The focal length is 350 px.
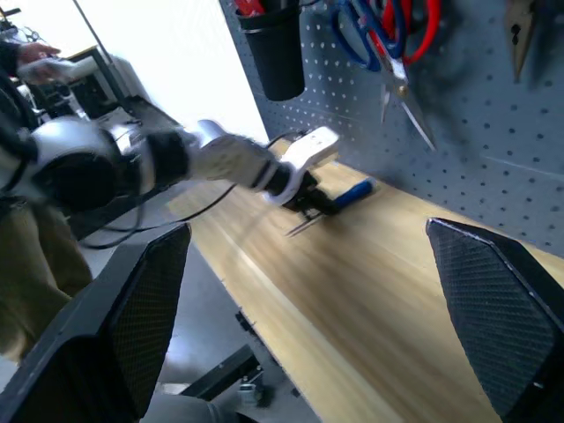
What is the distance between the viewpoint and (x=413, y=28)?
333 mm

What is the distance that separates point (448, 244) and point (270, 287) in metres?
0.377

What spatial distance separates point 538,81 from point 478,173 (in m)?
0.130

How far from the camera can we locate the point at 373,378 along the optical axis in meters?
0.325

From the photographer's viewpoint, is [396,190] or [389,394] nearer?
[389,394]

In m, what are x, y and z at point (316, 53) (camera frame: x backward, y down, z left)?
(-0.514, -0.233, -0.059)

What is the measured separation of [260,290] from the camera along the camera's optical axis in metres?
0.455

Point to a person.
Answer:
(21, 291)

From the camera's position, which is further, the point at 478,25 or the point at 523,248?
the point at 478,25

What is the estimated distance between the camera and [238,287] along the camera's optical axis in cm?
47.2

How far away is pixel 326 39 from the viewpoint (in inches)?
18.83

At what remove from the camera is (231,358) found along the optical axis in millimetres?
968

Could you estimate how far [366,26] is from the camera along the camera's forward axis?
0.347 metres

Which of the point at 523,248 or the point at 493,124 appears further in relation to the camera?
the point at 493,124

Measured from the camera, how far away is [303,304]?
418 mm

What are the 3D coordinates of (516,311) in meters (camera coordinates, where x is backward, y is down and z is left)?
(-0.066, 0.020, -0.046)

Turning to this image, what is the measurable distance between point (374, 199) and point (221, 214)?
0.269 metres

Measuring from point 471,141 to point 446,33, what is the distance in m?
0.120
